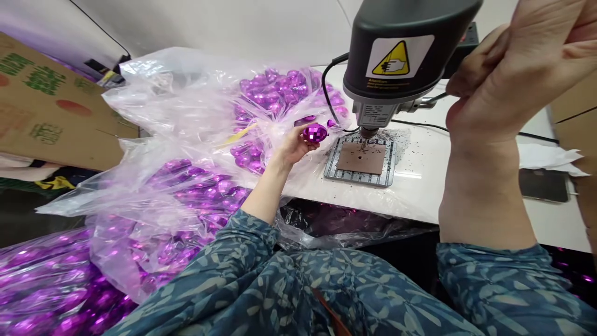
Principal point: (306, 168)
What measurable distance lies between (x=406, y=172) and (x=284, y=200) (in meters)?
0.339

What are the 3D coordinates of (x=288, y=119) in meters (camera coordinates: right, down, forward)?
(-0.051, -0.183, 0.415)

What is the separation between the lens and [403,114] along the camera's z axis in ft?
1.521

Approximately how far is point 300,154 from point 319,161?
8.7cm

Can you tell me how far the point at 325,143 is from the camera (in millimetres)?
438

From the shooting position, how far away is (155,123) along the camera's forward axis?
0.328 metres

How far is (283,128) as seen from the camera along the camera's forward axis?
397 mm

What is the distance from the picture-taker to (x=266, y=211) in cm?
32.4

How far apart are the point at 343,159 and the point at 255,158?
10.56 inches

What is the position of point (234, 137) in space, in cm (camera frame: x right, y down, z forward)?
(-18.4, -10.4, 37.7)

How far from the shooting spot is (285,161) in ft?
1.075

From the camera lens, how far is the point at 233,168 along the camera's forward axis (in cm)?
46.2

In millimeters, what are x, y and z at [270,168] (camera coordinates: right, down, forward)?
(-80, 1, 326)

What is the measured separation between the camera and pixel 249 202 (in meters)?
0.319

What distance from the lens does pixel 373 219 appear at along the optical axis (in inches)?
20.40
